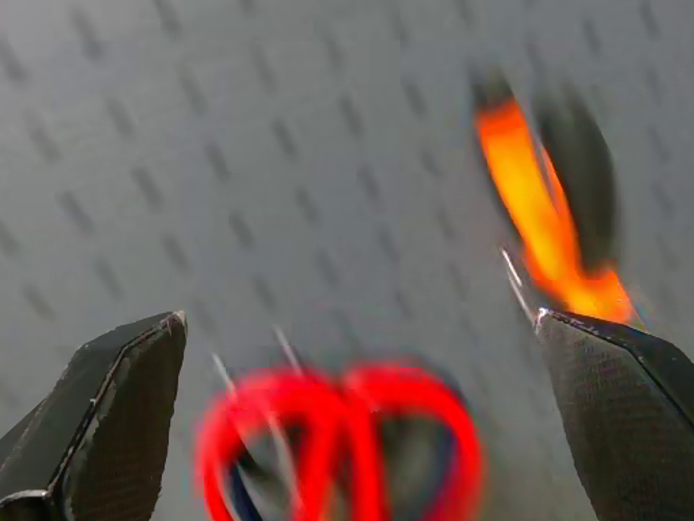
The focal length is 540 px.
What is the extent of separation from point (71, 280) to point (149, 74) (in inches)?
3.12

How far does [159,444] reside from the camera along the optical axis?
0.086 m

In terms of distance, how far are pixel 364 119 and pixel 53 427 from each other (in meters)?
0.166

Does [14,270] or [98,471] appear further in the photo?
[14,270]

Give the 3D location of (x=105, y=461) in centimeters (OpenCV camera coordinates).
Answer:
(-3.0, 2.5, 6.4)

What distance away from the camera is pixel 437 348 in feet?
0.757

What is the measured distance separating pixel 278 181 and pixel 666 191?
0.177 meters

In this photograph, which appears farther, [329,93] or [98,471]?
[329,93]

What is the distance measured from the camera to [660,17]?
23.1cm

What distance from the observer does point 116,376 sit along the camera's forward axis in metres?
0.069

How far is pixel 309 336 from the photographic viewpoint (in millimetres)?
216

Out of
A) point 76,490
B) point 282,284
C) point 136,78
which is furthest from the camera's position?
point 282,284

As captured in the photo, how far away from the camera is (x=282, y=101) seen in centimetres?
19.5

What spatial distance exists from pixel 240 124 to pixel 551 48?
12.6 cm

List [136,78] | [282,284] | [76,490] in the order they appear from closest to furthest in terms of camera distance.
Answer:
1. [76,490]
2. [136,78]
3. [282,284]

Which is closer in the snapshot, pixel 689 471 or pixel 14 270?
pixel 689 471

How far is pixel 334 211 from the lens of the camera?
20.9 cm

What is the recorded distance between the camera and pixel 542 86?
0.721 ft

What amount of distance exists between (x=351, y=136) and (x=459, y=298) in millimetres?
81

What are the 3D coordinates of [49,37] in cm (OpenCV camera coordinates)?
(-9.7, -7.3, 17.0)

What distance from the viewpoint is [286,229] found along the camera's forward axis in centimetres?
20.6

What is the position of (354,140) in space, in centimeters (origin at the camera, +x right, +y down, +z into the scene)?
(0.2, -4.5, 20.5)

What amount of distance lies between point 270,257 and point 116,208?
59 millimetres
